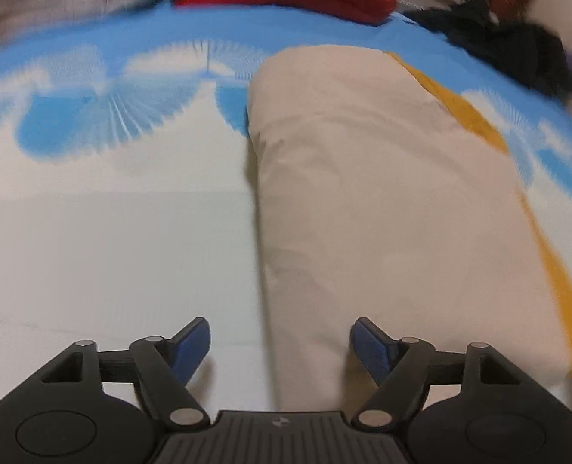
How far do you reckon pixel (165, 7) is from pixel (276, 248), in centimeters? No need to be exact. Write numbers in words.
eighty centimetres

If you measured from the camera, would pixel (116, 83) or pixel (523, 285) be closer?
pixel (523, 285)

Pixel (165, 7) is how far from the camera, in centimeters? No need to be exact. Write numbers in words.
sixty-three centimetres

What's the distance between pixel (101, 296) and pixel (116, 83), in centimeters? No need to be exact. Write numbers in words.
thirty-five centimetres

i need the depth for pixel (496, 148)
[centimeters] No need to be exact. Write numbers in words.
thirty-one centimetres

